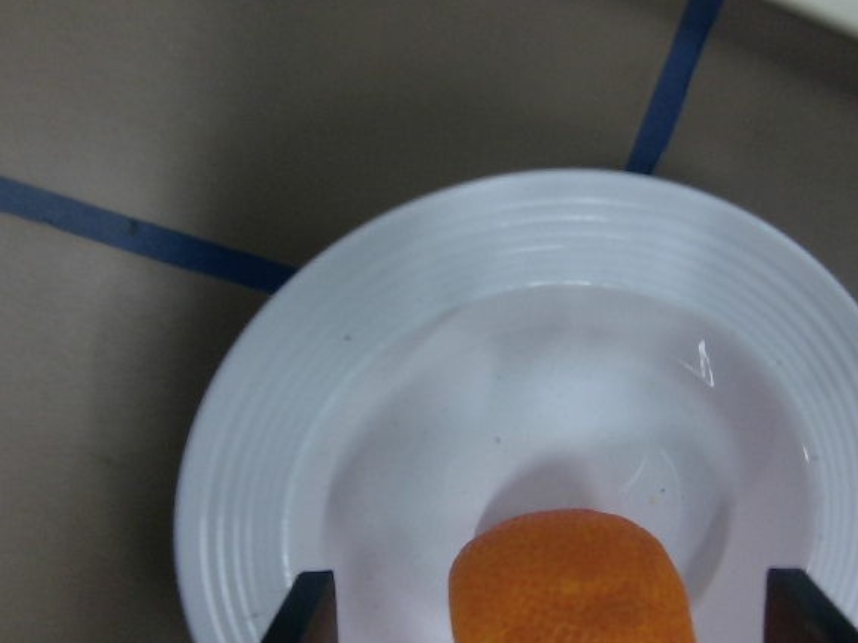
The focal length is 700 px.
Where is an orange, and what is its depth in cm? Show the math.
Location: (578, 607)
Edges: (450, 603), (688, 603)
Size in pixels = 688 − 450 = 238 px
Physical size ≈ 6.5 cm
Depth = focal length × physical size / size in pixels = 700 × 6.5 / 238 = 19.1 cm
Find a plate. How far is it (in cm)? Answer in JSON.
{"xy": [531, 214], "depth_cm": 18.7}
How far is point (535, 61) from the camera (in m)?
0.208
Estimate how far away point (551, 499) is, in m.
0.239
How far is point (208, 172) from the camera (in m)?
0.207
